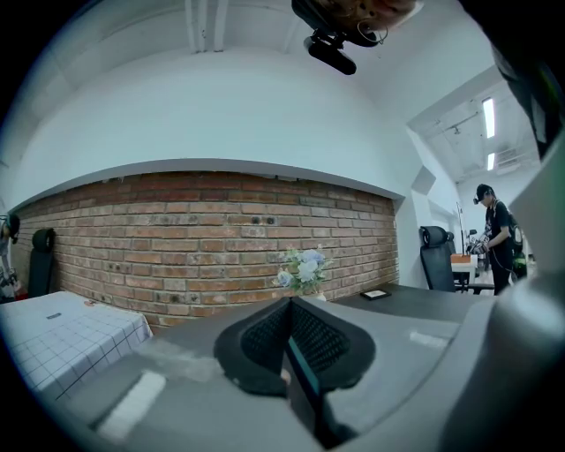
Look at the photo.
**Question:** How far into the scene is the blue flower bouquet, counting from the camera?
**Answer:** 429 millimeters.

